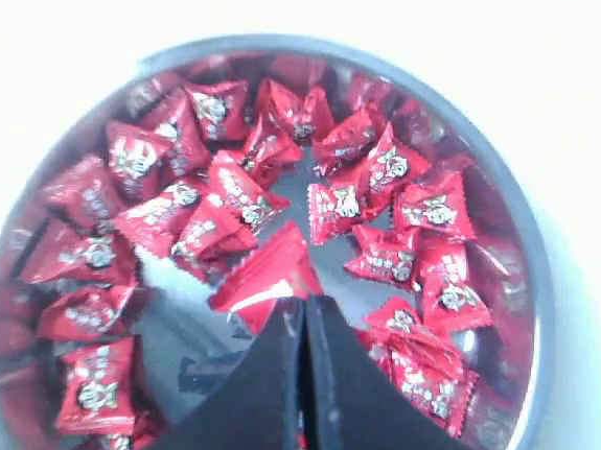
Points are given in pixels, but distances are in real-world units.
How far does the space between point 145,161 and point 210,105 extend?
3.7 cm

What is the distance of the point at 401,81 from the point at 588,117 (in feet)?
0.36

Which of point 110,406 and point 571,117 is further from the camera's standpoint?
point 571,117

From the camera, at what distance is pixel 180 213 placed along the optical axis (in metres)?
0.23

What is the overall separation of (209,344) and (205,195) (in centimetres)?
6.7

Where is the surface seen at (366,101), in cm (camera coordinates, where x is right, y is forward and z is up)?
(3.0, 23.0, 5.6)

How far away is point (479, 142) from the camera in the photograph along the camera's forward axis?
0.701 ft

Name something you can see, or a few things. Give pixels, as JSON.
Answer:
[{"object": "single red candy", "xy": [267, 278]}]

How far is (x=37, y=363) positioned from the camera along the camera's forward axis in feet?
0.72

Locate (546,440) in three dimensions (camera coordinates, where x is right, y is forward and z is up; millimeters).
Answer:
(111, 239, -97)

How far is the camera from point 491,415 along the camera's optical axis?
0.705ft

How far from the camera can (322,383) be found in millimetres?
82

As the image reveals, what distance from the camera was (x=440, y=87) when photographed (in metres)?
0.26

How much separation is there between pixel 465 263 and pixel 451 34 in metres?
0.12

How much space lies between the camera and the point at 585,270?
0.25 metres

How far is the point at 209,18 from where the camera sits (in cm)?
25.3

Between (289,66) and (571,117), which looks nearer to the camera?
(289,66)
